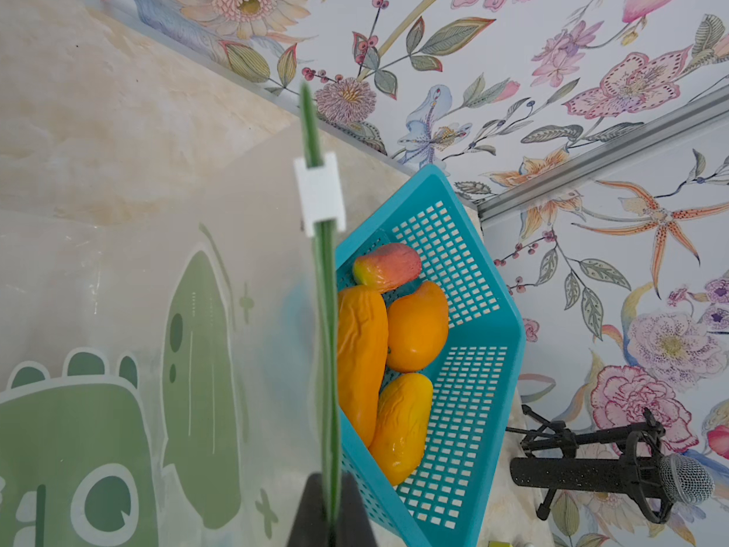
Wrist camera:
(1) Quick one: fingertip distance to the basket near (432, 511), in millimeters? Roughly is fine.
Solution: around 337 mm
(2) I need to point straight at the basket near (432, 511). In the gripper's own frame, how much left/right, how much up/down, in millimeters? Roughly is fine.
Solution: 96 mm right, 270 mm down
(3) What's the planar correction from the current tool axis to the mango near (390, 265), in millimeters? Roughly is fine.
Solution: 69 mm right, 114 mm down
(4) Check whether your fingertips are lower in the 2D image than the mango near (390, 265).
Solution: yes
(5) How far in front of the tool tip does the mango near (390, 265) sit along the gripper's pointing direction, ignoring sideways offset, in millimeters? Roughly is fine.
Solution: around 361 mm
